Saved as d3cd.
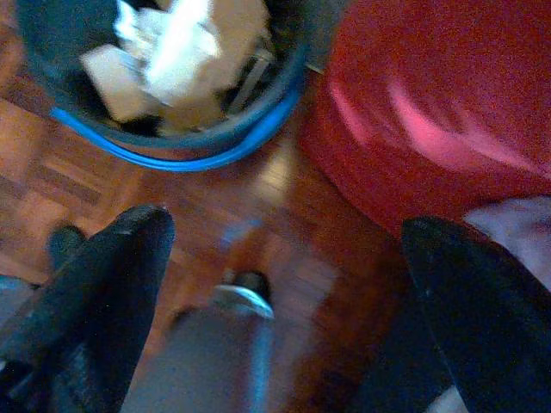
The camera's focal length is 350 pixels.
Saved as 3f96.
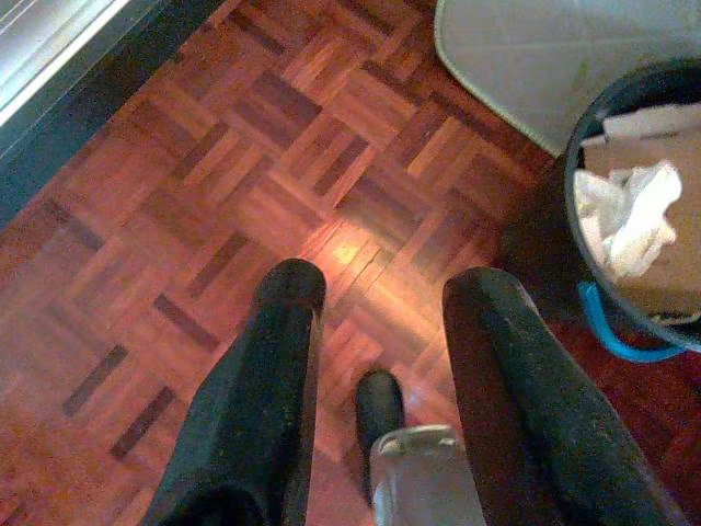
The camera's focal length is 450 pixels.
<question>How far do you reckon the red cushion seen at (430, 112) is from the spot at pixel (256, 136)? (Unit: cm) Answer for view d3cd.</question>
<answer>That's roughly 25.1 centimeters.</answer>
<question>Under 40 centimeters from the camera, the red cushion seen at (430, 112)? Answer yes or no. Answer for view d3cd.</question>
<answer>yes</answer>
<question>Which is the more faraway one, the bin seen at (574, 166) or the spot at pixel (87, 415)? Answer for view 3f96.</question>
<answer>The spot at pixel (87, 415) is deeper.</answer>
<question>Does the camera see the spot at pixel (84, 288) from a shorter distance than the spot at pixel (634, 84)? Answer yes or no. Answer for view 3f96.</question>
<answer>no</answer>
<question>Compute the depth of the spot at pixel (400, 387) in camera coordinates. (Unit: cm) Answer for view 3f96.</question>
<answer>I'd estimate 66.1 centimeters.</answer>
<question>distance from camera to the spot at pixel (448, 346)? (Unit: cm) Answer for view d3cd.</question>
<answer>It's about 7.9 centimeters away.</answer>
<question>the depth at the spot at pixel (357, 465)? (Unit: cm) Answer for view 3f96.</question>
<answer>That's 64.3 centimeters.</answer>
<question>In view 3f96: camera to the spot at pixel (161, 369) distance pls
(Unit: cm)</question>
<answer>Somewhere near 66.0 centimeters.</answer>
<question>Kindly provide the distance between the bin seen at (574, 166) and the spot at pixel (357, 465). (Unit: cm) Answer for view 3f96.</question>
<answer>Approximately 48.8 centimeters.</answer>
